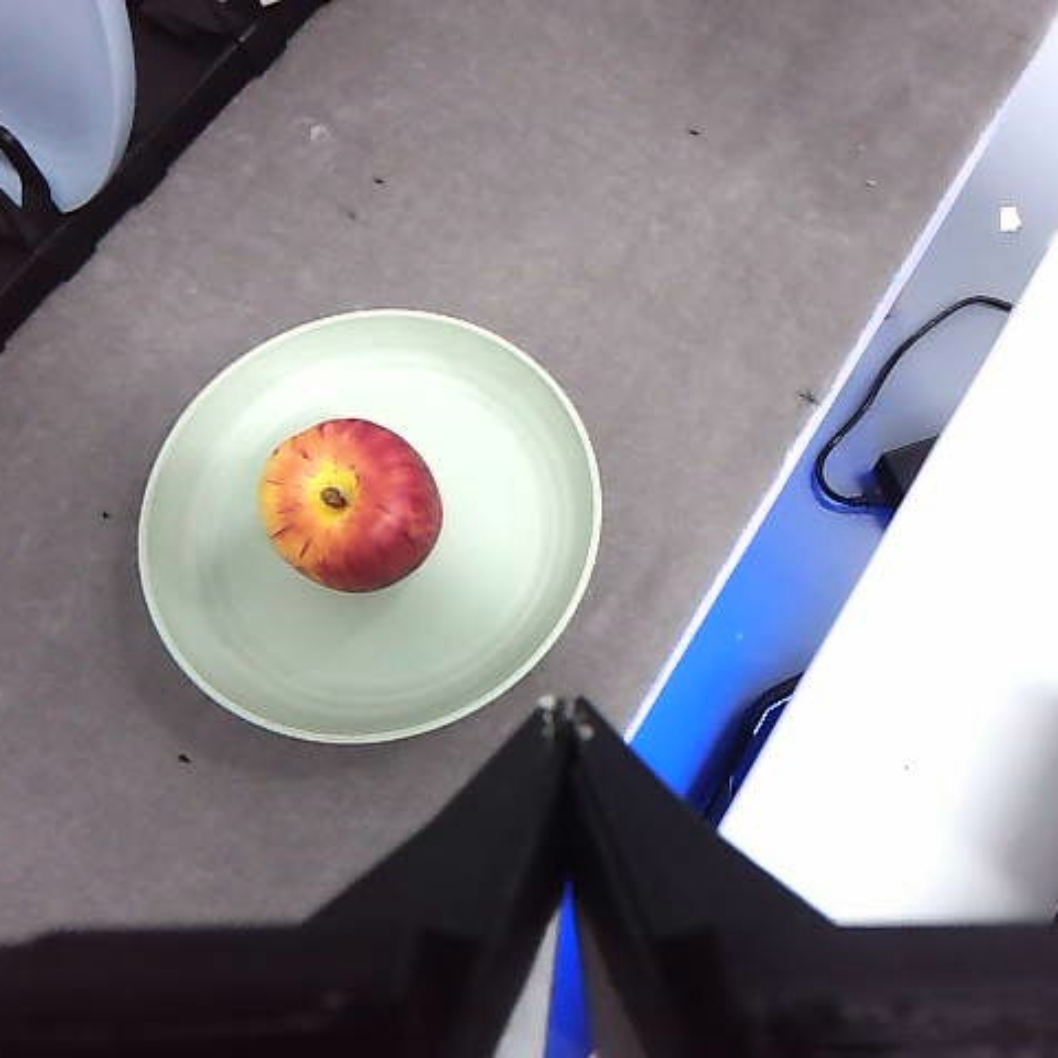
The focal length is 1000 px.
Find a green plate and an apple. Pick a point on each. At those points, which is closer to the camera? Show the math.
Green plate: pixel (307, 660), depth ≈ 43.2 cm
Apple: pixel (351, 501), depth ≈ 38.9 cm
Comparison: 38.9 < 43.2
Closer: apple
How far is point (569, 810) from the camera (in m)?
0.112
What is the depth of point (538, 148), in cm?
52.5
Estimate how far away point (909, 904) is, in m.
0.390
